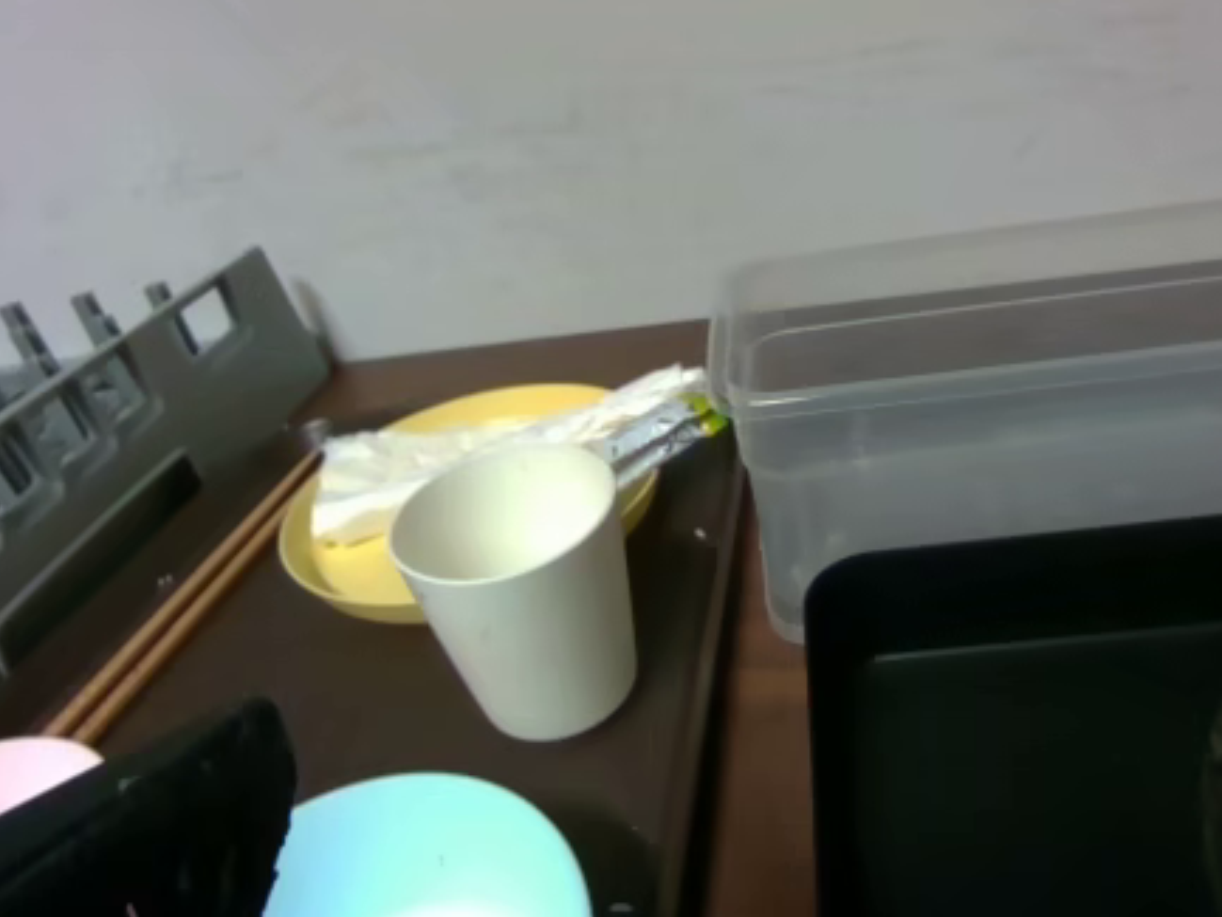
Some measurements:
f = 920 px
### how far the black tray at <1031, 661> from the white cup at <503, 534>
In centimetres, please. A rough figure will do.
19 centimetres

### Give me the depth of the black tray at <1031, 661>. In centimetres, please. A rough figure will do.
32 centimetres

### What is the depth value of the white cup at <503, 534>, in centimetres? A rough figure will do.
33 centimetres

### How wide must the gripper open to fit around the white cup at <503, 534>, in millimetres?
63 millimetres

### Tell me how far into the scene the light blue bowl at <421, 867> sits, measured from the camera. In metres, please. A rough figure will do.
0.25 metres

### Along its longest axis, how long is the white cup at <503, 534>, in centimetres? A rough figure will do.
10 centimetres

